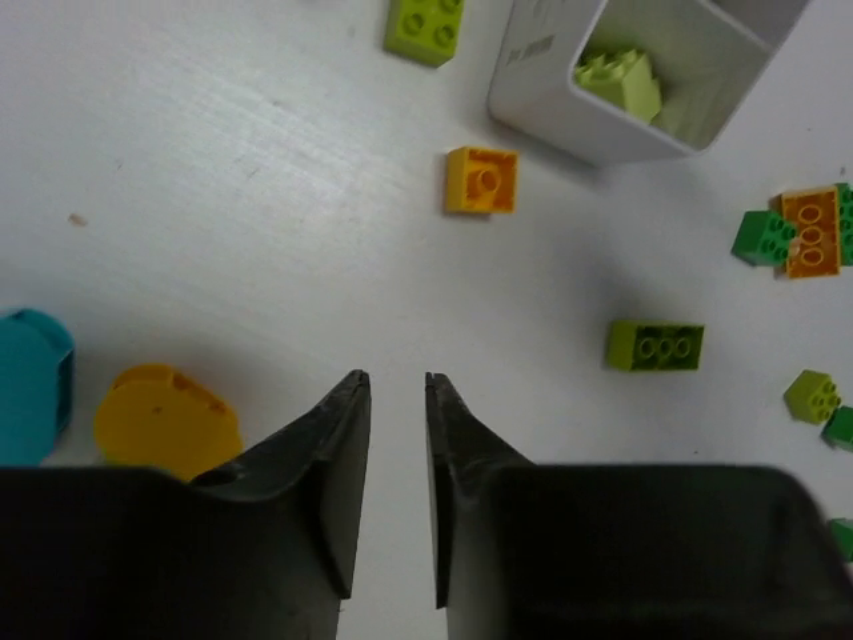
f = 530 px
[request] Relative to the orange brick at (813, 210), is steering to the right a move away from or toward it?
[reply] toward
[request] Would someone who claims the small lime brick at (813, 399) lies left of the image centre be mistaken?
[reply] yes
[request] Suppose the green brick at (421, 32) was accidentally set down in the orange brick at (813, 210)'s spot. To return it, should it go left or right in this view?
[reply] left
[request] Going by the picture, should the small lime brick at (813, 399) be shifted left or right to make it more off-centre?
[reply] right
